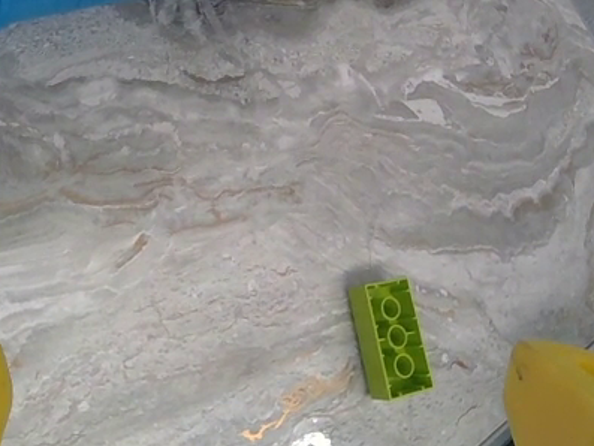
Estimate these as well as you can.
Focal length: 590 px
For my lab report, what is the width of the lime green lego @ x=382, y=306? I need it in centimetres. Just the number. 3.7
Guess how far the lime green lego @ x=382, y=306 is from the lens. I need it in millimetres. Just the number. 336
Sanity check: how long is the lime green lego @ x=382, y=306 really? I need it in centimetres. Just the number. 6.4
